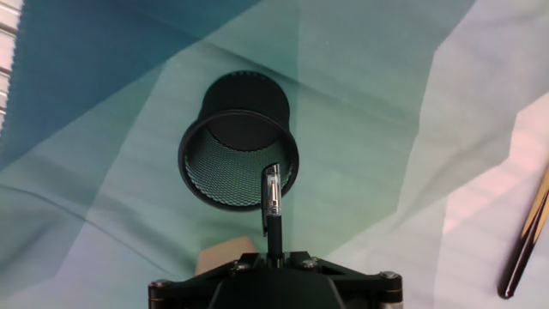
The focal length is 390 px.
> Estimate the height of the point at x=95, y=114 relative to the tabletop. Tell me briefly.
Relative to the tabletop, the height of the point at x=95, y=114 is 0.0cm.
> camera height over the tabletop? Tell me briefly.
The camera is 34.6cm above the tabletop.
